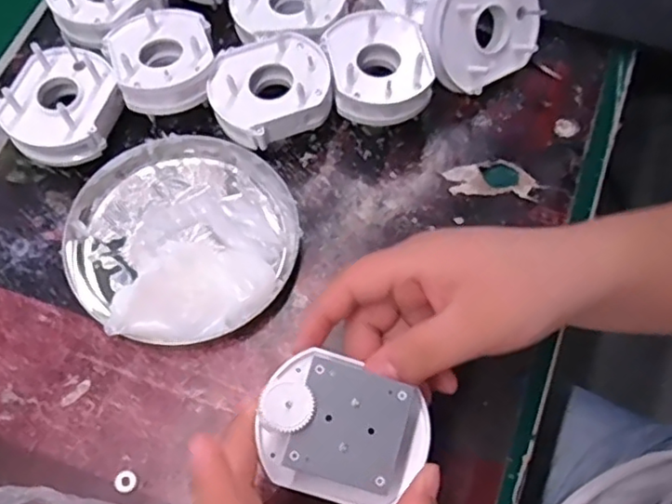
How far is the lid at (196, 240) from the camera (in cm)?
34.1
